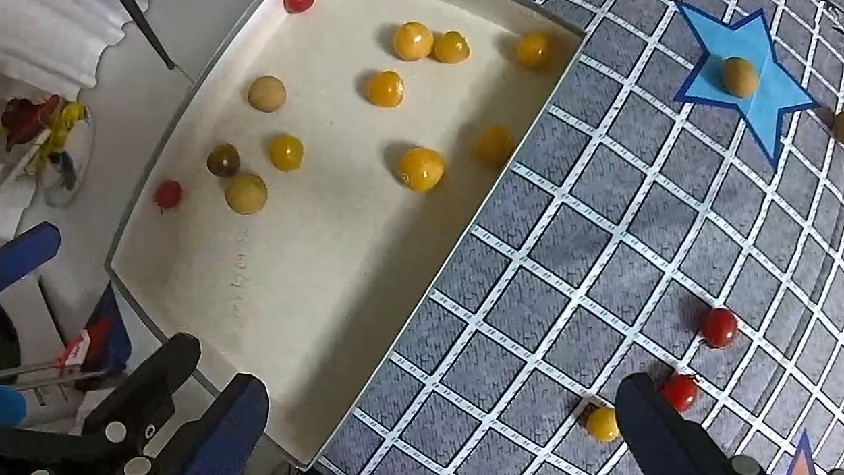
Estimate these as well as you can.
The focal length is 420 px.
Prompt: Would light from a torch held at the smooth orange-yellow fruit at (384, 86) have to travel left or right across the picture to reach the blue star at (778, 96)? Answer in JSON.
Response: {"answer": "right"}

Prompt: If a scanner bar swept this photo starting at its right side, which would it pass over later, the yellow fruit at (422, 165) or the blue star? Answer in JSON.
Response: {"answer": "the yellow fruit"}

